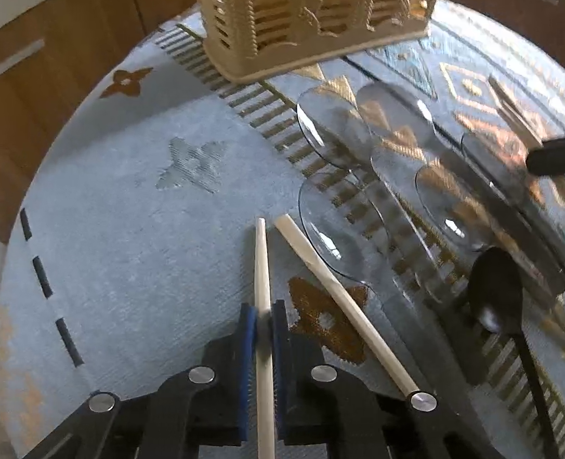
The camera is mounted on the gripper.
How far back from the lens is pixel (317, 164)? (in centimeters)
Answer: 16.0 centimeters
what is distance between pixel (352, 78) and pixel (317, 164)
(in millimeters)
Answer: 77 millimeters
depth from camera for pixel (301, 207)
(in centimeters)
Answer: 15.0 centimeters
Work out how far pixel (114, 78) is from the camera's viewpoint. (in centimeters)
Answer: 19.5 centimeters
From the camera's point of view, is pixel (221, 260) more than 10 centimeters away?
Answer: yep
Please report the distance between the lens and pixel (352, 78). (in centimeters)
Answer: 18.9 centimeters
